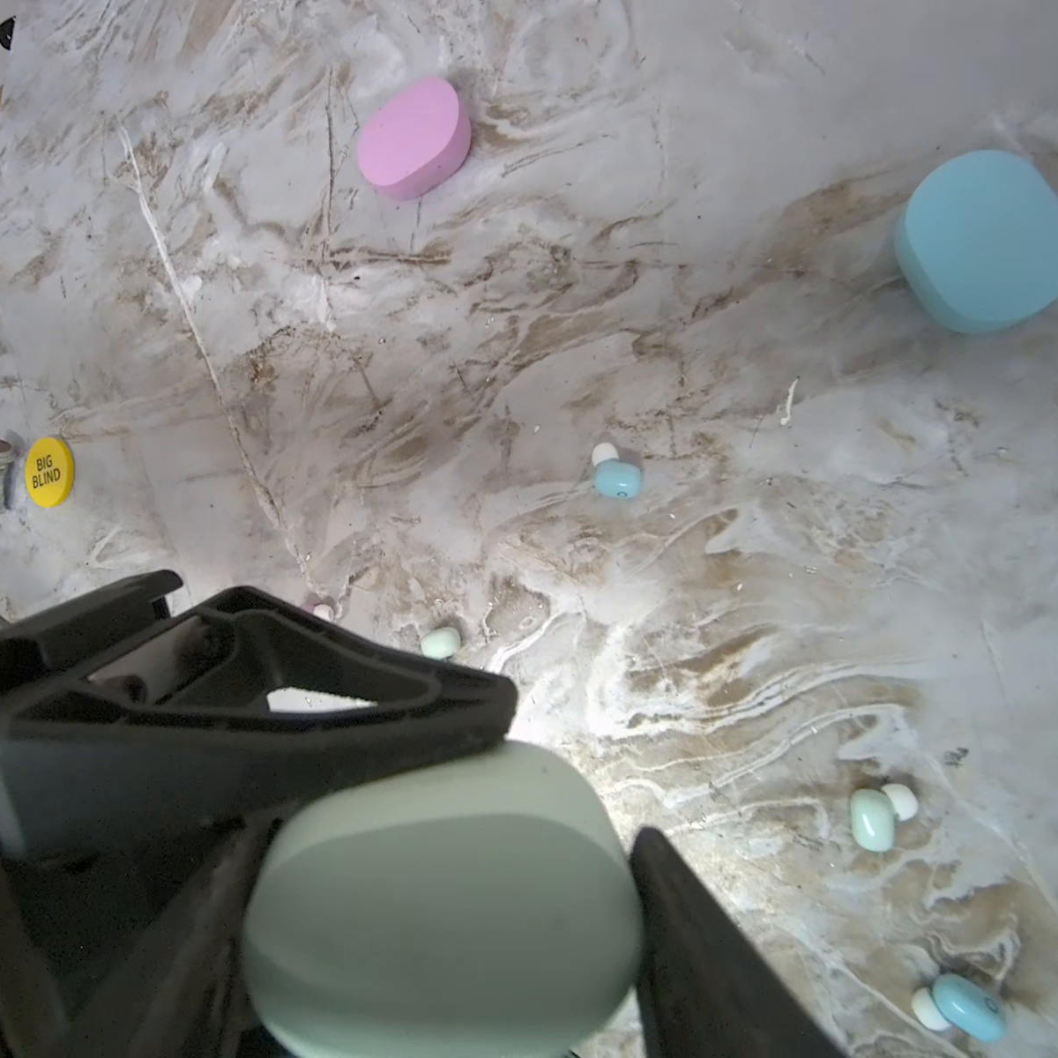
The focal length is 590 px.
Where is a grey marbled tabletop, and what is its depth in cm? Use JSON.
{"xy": [711, 386], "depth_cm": 26.6}
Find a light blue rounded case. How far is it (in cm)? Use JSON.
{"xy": [985, 242], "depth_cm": 20.8}
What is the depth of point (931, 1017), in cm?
22.8
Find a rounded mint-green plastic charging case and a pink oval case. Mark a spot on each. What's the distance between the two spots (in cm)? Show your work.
Rounded mint-green plastic charging case: at (434, 927), depth ≈ 8.8 cm
Pink oval case: at (414, 138), depth ≈ 29.9 cm
Difference in the image plane ≈ 23.8 cm
Depth difference = 29.9 − 8.8 = 21.1 cm
Total distance = √(difference in the image plane² + depth difference²) = √(23.8² + 21.1²) = 31.8 cm
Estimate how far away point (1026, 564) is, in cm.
22.2
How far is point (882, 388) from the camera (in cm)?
24.0
